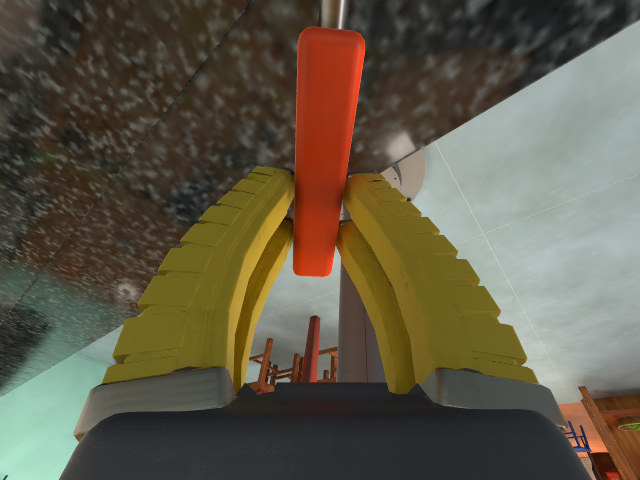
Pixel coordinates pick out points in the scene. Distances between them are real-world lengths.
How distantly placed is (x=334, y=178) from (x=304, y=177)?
0.044 feet

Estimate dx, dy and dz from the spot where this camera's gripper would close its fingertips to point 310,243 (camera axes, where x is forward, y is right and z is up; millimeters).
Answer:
(-1, -3, -18)

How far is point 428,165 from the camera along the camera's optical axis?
1.158 meters

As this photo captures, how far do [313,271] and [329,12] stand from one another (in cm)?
11.7

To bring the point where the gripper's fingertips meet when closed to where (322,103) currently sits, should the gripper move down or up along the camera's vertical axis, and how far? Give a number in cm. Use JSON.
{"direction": "up", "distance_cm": 3.5}

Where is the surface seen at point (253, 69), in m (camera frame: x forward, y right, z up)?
(0.196, -0.048, 0.124)

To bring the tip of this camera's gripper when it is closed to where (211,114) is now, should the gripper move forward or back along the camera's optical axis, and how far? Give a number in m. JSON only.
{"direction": "forward", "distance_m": 0.075}

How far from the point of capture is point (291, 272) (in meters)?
1.767

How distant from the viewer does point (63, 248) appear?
14.43 inches

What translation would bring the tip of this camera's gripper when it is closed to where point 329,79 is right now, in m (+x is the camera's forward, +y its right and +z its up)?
(-0.049, 0.005, 0.041)

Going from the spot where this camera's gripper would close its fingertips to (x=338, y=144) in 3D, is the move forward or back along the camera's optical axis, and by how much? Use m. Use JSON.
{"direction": "back", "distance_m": 0.034}

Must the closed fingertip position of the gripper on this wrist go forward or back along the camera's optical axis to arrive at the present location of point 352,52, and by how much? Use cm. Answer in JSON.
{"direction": "back", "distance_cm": 5.4}

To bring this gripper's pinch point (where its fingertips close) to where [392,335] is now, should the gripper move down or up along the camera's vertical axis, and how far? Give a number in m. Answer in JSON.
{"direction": "down", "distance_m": 0.053}

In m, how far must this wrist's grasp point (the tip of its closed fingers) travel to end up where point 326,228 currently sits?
0.014

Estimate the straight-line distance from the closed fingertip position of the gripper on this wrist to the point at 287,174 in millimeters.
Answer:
27

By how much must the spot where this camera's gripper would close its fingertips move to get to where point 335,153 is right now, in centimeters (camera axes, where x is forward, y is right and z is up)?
(-3.2, 0.8, 2.0)

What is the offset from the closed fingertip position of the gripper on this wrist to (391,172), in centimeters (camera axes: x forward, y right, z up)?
(89.6, 27.9, 24.5)

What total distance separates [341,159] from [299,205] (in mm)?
30

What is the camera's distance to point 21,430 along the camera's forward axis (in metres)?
2.655

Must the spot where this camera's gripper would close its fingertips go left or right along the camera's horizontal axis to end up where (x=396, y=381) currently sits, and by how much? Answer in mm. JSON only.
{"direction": "right", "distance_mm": 27}
